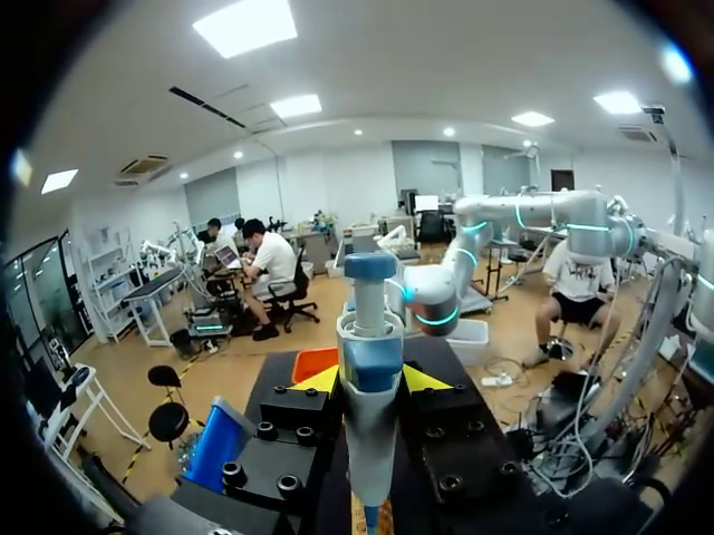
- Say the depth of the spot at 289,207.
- roughly 5.051 metres
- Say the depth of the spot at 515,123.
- roughly 3.072 metres
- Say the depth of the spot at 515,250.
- roughly 3.563 metres
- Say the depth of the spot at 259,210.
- roughly 5.006 metres
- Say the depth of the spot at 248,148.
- roughly 3.457 metres
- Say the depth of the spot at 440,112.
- roughly 3.048 metres
